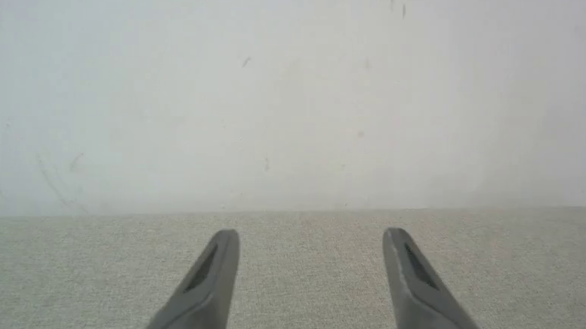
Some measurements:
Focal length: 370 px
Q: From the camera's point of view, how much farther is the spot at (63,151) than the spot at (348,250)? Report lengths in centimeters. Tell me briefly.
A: About 14.5 cm.
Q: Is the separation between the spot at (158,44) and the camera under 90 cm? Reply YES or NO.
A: YES.
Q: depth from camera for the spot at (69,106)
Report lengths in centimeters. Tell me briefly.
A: Depth: 43.5 cm.
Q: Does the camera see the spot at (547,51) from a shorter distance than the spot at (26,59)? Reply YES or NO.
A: NO.
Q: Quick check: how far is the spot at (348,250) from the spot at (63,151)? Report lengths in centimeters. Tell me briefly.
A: I get 35.7 cm.
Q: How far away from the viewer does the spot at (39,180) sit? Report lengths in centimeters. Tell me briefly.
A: I'd estimate 46.9 cm.
